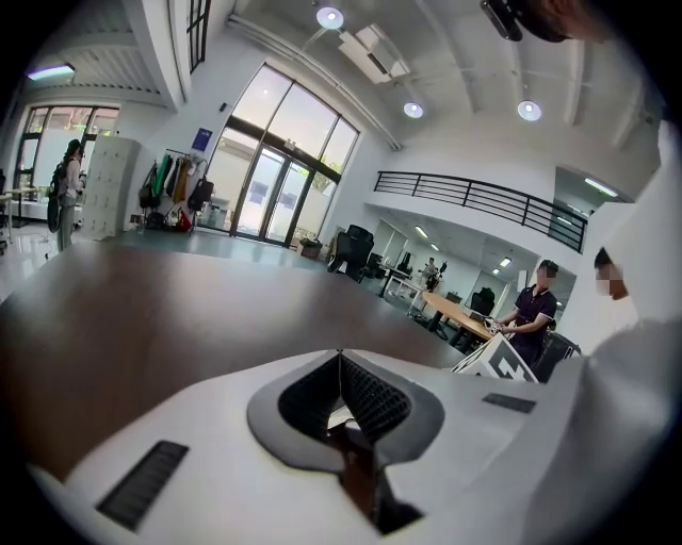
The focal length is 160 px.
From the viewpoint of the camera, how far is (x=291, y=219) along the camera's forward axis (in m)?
4.580

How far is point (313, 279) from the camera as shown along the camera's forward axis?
2.318ft

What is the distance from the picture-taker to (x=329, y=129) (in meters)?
3.916

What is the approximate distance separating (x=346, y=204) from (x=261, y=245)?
3.028 metres

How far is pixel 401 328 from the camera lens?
590mm

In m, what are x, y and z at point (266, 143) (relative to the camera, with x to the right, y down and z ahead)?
(-1.762, -3.200, 3.166)

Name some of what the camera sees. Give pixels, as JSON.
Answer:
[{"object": "small blue sign", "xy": [203, 137]}, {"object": "tall windows", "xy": [287, 160]}]

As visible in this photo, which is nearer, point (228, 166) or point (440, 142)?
point (228, 166)

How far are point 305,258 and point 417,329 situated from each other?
4136 millimetres

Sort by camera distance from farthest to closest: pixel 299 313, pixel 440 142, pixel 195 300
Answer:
pixel 440 142 → pixel 299 313 → pixel 195 300

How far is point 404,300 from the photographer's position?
14.715 feet

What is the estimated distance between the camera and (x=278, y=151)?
345.6 centimetres

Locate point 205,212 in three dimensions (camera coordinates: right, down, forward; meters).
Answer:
(-3.154, -1.432, 3.063)

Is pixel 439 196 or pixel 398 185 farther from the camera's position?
pixel 398 185

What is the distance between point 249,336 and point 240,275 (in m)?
0.263

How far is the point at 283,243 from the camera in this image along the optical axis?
4.726m

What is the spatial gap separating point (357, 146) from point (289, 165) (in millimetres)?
2371

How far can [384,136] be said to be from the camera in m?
4.524
